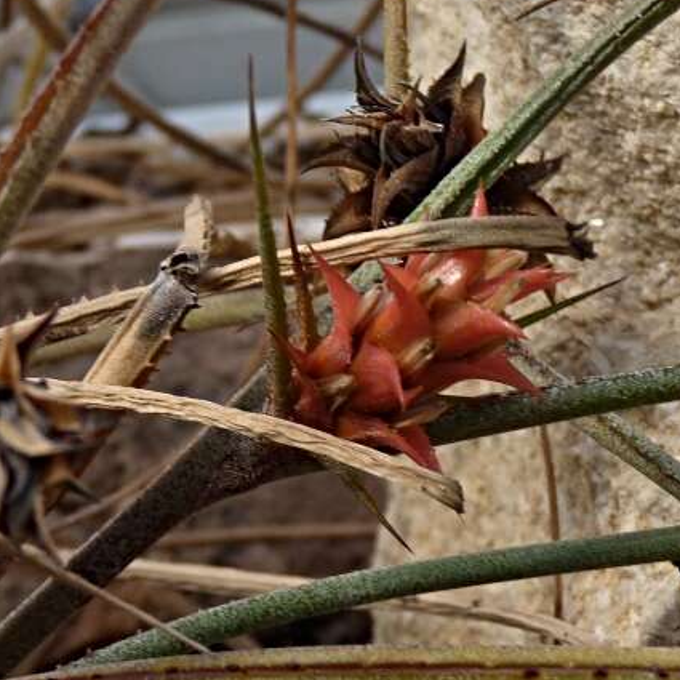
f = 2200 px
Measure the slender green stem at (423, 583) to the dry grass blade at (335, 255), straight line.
0.079 m.

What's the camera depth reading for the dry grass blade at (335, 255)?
0.515 m.

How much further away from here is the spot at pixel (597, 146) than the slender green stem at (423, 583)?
0.097 m.

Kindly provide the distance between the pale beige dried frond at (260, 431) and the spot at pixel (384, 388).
0.029 m.

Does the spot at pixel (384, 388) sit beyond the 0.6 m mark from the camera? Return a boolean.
False

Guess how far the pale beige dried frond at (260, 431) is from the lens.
0.481 m.

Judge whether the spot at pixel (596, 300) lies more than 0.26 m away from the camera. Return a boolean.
True

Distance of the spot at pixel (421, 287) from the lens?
0.484 m.

